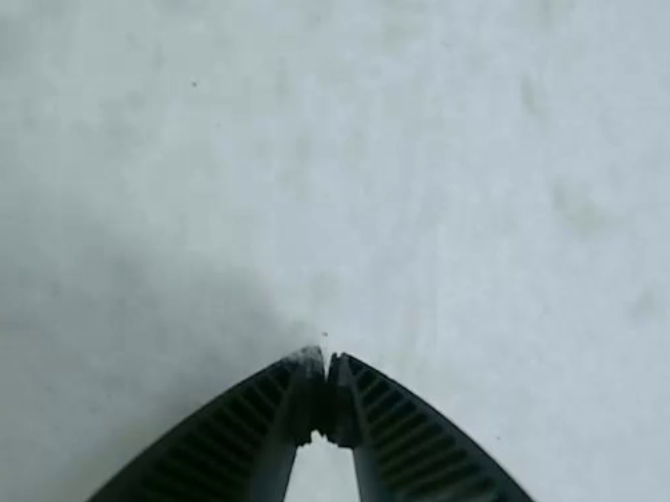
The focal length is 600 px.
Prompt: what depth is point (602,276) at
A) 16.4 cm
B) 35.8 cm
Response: A)

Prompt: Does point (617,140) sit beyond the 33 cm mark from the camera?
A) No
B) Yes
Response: A)

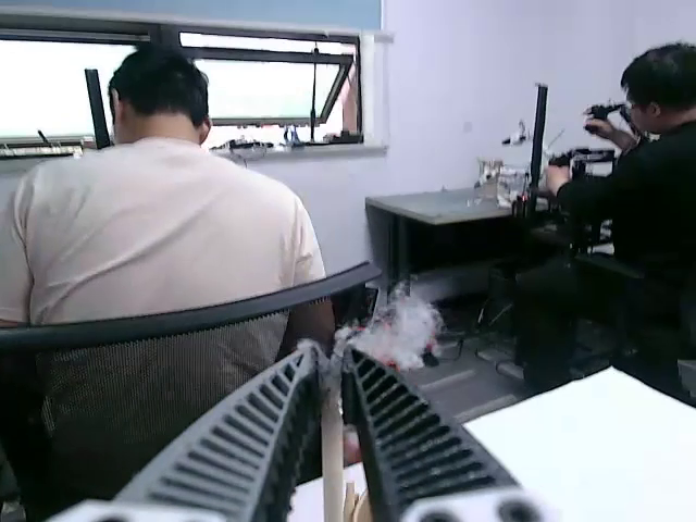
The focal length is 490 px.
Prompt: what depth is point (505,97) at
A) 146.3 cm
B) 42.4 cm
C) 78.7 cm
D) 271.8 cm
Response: D)

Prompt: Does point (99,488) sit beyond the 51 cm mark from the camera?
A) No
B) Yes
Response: B)

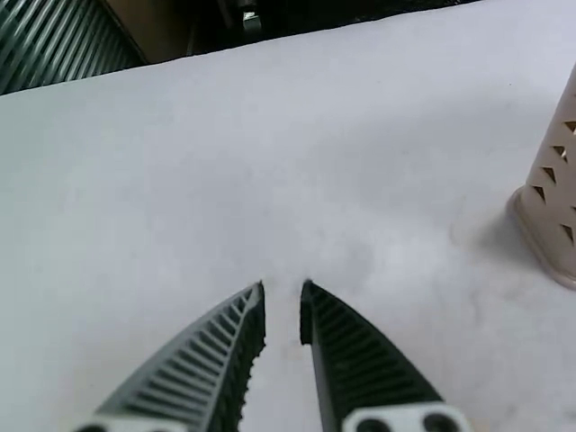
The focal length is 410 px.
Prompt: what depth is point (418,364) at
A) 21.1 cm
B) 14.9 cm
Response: A)

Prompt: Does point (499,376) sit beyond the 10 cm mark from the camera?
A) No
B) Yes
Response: B)

